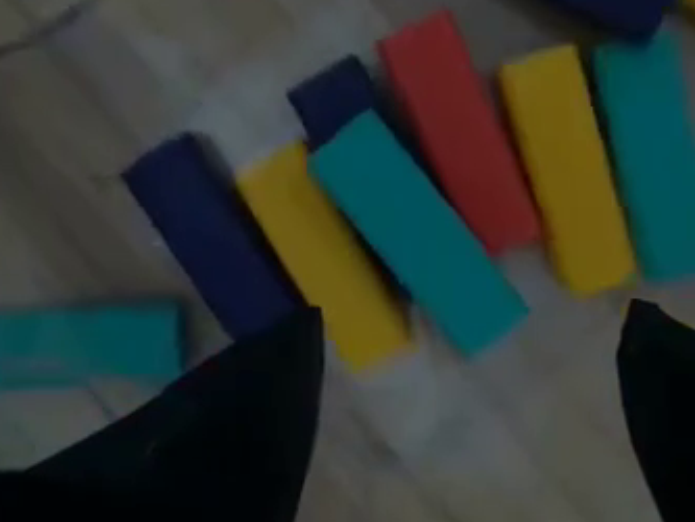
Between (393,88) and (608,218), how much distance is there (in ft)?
0.253

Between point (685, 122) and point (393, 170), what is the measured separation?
91 mm

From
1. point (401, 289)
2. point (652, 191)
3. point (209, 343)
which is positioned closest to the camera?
point (652, 191)

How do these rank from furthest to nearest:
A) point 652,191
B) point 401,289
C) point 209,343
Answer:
point 209,343, point 401,289, point 652,191

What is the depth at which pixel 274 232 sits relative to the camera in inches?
8.40

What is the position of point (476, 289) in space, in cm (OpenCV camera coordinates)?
(3.8, 0.8, 19.6)

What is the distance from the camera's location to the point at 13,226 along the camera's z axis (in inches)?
9.49

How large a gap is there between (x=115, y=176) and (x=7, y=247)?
0.152ft

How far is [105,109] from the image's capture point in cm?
23.0

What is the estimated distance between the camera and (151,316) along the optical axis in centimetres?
22.9

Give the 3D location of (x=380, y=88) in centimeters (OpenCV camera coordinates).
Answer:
(1.1, -5.6, 21.8)

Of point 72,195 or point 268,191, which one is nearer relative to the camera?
point 268,191

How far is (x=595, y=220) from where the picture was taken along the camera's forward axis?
0.203 metres

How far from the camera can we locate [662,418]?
0.284 feet

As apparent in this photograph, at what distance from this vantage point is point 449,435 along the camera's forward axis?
24.1 centimetres

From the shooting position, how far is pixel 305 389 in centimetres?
9.5

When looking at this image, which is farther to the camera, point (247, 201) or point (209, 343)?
point (209, 343)

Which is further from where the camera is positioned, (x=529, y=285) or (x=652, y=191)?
(x=529, y=285)

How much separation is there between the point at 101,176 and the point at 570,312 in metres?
0.166

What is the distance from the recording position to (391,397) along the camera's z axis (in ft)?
0.789

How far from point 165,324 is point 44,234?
0.180ft

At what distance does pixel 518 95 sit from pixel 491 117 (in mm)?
11

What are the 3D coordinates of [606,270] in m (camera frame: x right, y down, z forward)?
(0.081, 0.003, 0.205)
